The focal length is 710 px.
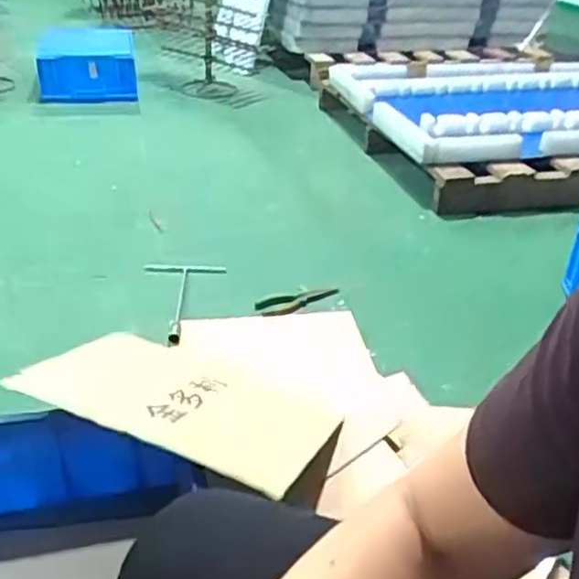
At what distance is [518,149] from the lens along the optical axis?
2.133 metres

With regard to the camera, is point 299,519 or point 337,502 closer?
point 299,519

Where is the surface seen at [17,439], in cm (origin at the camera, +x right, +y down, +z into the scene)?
(-35.6, 19.7, 93.1)

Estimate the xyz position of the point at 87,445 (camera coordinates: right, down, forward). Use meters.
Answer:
(-0.277, 0.214, 0.971)

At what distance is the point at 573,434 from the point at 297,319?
1.250 metres

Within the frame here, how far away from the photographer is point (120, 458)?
997 millimetres

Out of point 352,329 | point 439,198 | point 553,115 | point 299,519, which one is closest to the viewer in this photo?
point 299,519

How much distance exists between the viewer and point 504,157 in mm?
2120

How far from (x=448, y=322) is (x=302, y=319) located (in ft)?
1.143

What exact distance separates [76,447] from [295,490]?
12.72 inches

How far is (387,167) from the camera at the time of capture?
7.963 ft

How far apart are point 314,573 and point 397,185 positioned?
2.046 meters

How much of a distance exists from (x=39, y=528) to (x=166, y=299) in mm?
916

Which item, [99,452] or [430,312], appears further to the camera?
[430,312]

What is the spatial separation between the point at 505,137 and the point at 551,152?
14.2 cm

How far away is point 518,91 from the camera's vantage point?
2711 millimetres

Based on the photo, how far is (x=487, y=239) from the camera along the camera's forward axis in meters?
1.811

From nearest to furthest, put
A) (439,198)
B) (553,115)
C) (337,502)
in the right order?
1. (337,502)
2. (439,198)
3. (553,115)

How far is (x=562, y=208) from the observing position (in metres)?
2.045

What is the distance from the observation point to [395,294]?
5.379ft

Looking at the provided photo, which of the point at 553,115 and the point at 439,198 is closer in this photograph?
the point at 439,198

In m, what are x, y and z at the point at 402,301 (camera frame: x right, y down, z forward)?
(0.257, 0.028, 1.626)

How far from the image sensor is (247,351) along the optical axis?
1485 mm
